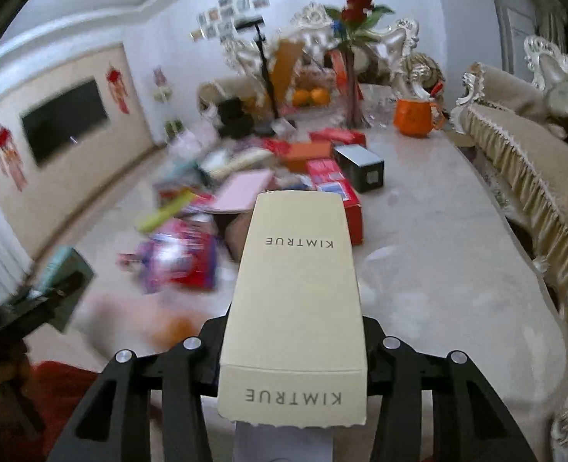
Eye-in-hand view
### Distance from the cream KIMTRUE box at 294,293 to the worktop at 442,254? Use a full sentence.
In the real scene, the worktop at 442,254 and the cream KIMTRUE box at 294,293 are separated by 17.2 centimeters, point to point.

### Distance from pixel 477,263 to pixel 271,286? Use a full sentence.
In the real scene, pixel 271,286 and pixel 477,263 are separated by 19.6 centimeters, point to point.

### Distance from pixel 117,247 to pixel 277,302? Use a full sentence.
In the real scene, pixel 277,302 and pixel 117,247 are separated by 35.1 centimeters, point to point.

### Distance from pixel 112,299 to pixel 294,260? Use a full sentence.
In the real scene, pixel 294,260 and pixel 112,299 are separated by 25.7 centimeters, point to point.

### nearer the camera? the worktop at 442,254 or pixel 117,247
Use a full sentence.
For the worktop at 442,254 versus pixel 117,247, closer to the camera is the worktop at 442,254.

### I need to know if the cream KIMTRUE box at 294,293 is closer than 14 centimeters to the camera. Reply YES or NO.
YES.

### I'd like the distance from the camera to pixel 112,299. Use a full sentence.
The distance between the camera and pixel 112,299 comes out to 22.0 centimeters.

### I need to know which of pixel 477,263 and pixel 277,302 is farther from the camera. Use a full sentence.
Of pixel 477,263 and pixel 277,302, the one sitting further away is pixel 477,263.

